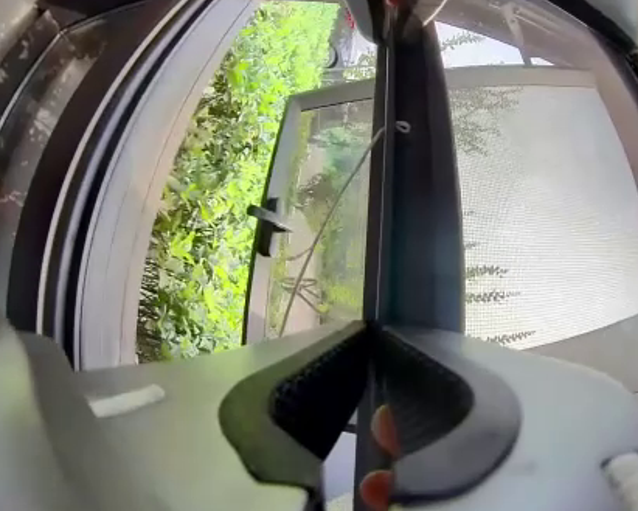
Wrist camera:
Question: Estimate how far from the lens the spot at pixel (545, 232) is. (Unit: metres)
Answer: The spot at pixel (545, 232) sits about 0.27 metres away.

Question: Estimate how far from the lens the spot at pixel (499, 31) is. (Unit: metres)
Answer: The spot at pixel (499, 31) sits about 0.22 metres away.

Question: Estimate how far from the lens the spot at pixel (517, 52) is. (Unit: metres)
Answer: The spot at pixel (517, 52) sits about 0.24 metres away.

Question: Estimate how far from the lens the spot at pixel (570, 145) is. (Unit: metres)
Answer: The spot at pixel (570, 145) sits about 0.25 metres away.

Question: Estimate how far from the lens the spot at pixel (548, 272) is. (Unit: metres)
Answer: The spot at pixel (548, 272) sits about 0.27 metres away.

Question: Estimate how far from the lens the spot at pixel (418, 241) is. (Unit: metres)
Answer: The spot at pixel (418, 241) sits about 0.11 metres away.

